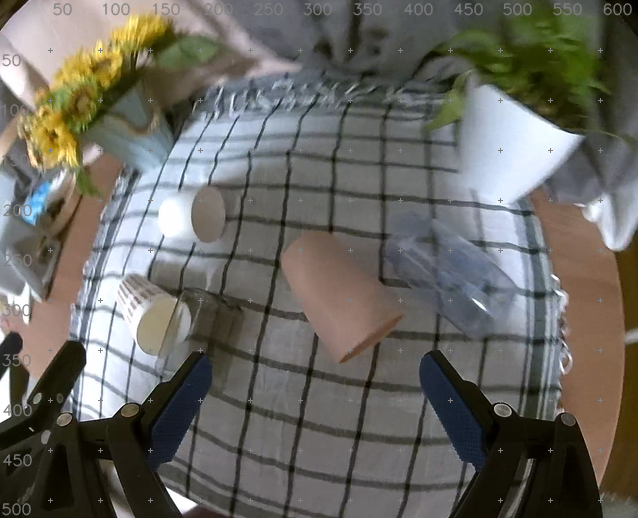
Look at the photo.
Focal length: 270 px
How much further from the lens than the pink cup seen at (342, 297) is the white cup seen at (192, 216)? roughly 6.0 cm
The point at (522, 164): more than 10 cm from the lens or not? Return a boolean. true
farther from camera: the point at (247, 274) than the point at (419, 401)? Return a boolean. true
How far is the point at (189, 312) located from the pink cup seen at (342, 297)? roughly 18.0 cm
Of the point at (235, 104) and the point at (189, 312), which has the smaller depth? the point at (189, 312)
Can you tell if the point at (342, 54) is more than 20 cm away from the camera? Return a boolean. true
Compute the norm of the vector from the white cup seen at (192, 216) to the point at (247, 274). roughly 9.0 cm
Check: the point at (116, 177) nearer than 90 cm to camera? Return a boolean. true
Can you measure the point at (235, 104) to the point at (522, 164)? roughly 45.1 cm
